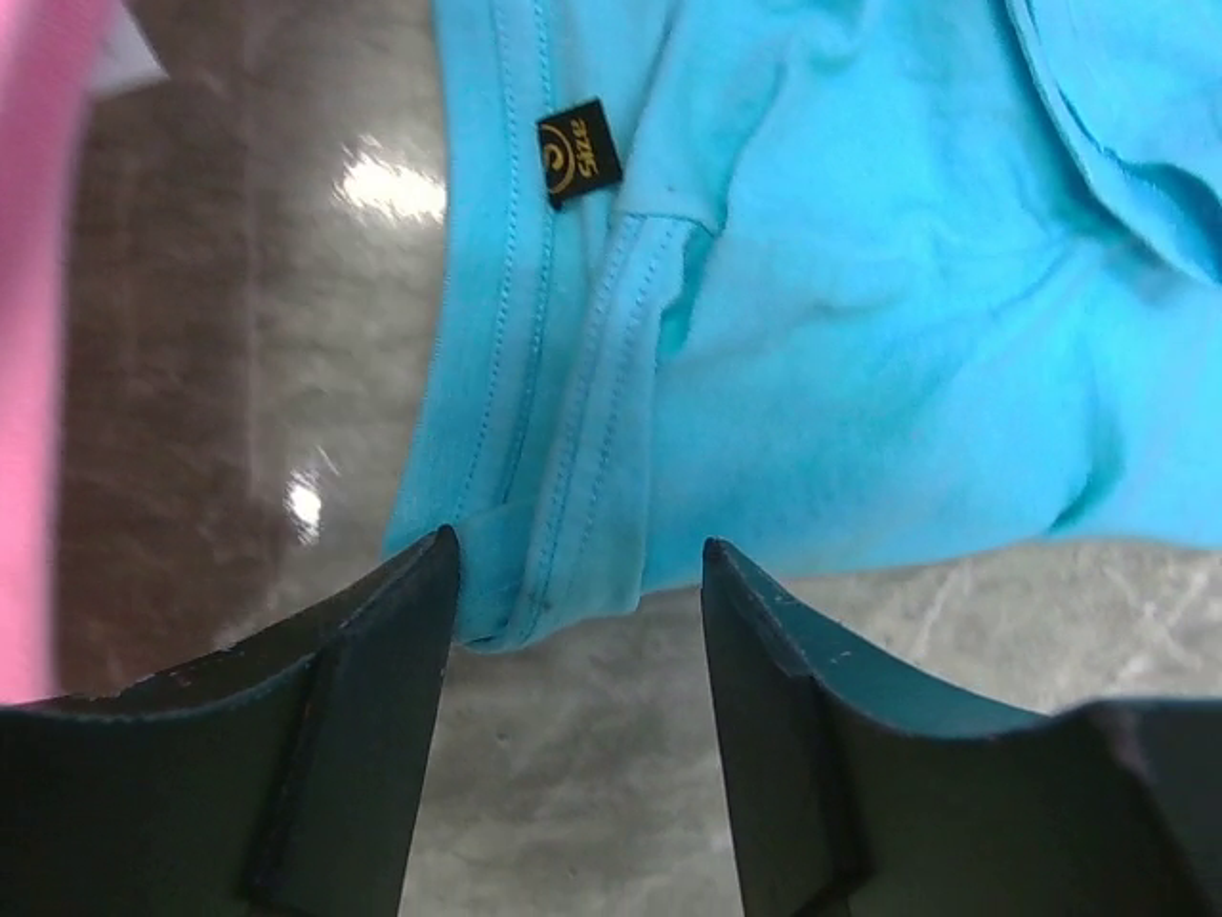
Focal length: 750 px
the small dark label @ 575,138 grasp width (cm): 1.5
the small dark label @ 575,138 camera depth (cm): 15.2
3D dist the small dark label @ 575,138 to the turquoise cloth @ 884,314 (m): 0.081
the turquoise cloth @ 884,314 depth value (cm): 17.4
